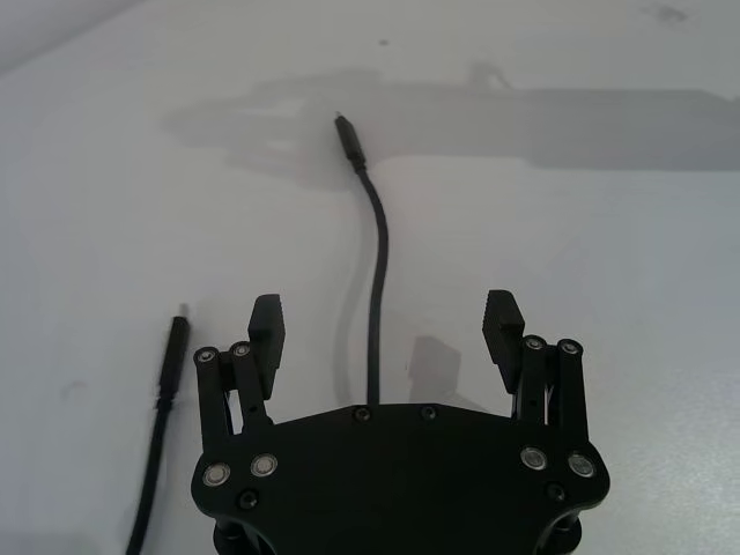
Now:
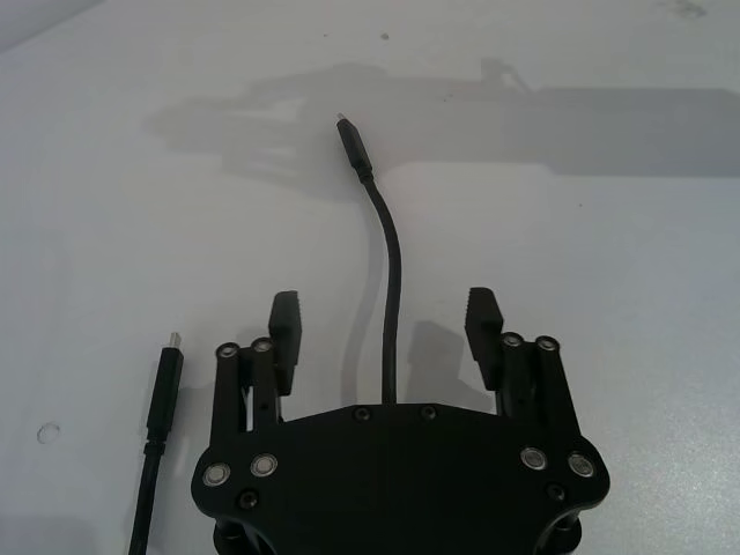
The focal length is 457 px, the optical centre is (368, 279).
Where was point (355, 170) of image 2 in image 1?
[350, 161]
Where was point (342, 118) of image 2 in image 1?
[339, 116]
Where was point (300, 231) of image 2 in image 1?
[299, 217]
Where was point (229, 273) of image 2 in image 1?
[234, 254]
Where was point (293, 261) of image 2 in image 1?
[292, 244]
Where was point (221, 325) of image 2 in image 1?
[227, 300]
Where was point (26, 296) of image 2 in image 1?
[53, 274]
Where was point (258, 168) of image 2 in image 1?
[263, 161]
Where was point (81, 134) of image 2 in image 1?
[104, 131]
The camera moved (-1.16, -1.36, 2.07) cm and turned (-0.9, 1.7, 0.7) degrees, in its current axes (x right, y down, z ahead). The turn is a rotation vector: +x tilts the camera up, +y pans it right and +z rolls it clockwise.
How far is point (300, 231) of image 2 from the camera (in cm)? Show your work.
Same point in image 1: (299, 217)
Lens distortion: small
With the camera's turn undone = (299, 217) rotated by (0.9, -1.7, -0.7) degrees = (284, 210)
Disparity in y = 210 - 231 = -21 px
Pixels from centre = 210 - 279 = -69 px
Depth = (focal length · move down - pixels from centre · move ahead) / disparity = (457 · (-1.36) - (-69) · 2.07) / (-21) = (-621.52 - (-142.83)) / (-21) = -478.69 / (-21) = 22.8 cm
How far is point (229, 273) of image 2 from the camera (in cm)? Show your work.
Same point in image 1: (234, 254)
Lens distortion: small
With the camera's turn undone = (234, 254) rotated by (0.9, -1.7, -0.7) degrees = (219, 248)
Disparity in y = 248 - 273 = -25 px
Pixels from centre = 248 - 279 = -31 px
Depth = (focal length · move down - pixels from centre · move ahead) / disparity = (457 · (-1.36) - (-31) · 2.07) / (-25) = (-621.52 - (-64.17)) / (-25) = -557.35 / (-25) = 22.3 cm
